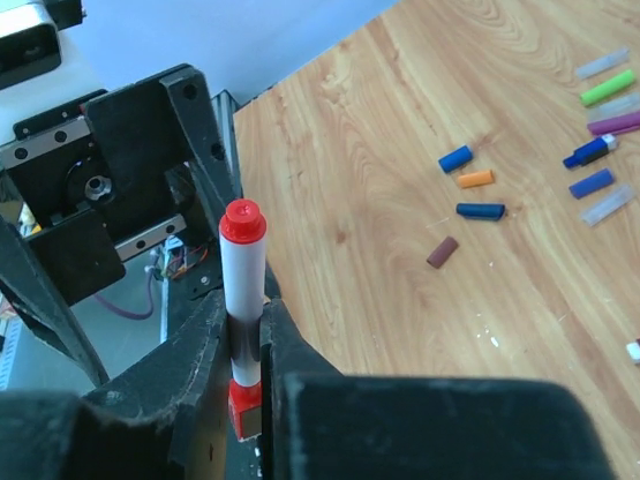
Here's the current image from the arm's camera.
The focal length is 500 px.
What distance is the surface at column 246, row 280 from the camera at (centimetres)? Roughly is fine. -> 11 centimetres
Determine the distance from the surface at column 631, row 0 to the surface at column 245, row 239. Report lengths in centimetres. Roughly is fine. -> 57 centimetres
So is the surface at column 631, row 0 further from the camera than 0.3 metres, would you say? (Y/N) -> Y
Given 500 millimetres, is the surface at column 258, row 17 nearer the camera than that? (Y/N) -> N
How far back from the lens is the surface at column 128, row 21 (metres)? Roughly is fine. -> 0.73 metres
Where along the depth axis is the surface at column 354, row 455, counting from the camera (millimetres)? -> 31 millimetres
